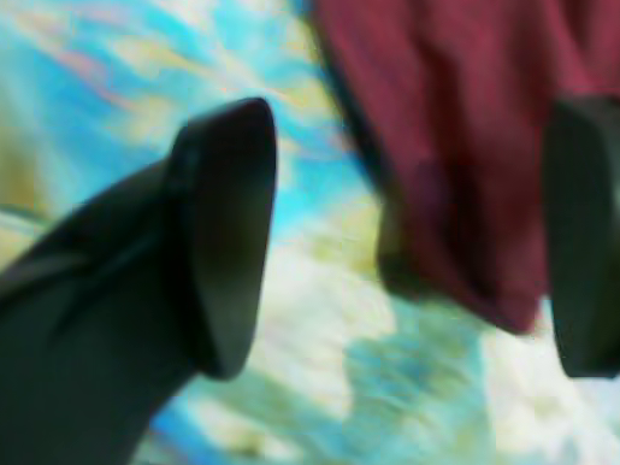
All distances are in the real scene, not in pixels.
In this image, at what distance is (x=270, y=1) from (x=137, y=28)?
3.4 centimetres

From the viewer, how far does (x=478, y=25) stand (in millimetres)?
172

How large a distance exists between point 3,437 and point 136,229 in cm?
2.6

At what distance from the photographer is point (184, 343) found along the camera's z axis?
0.097 metres

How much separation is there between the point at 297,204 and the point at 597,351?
10.1 centimetres

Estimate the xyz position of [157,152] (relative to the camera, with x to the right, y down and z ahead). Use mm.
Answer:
(-38, -21, 176)

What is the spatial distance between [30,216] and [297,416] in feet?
0.274

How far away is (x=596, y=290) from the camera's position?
8.2 centimetres

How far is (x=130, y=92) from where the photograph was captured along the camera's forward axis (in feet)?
0.578

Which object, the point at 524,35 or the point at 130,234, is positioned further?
the point at 524,35

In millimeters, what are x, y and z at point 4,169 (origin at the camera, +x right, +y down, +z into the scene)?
(-74, -16, 177)

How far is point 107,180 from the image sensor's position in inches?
6.95

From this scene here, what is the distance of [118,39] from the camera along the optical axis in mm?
176

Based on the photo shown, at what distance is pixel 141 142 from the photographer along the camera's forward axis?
0.176m

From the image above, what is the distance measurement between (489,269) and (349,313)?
3.9 cm

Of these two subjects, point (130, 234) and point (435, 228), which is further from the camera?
point (435, 228)

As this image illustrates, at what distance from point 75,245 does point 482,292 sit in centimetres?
11.7

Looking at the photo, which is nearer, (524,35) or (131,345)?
(131,345)

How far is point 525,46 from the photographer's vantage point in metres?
0.171

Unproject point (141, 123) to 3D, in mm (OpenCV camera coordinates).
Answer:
(-42, -28, 176)

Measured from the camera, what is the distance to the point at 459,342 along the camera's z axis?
6.90 inches
